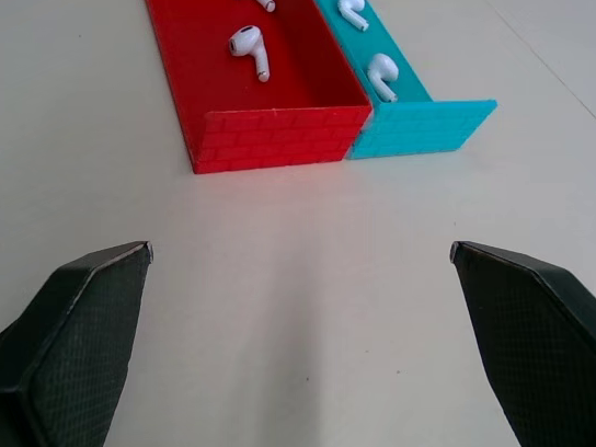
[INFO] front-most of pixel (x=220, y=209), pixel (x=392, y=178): pixel (x=220, y=209)
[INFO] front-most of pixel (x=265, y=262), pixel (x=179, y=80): pixel (x=265, y=262)
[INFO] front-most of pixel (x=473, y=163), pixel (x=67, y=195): pixel (x=67, y=195)
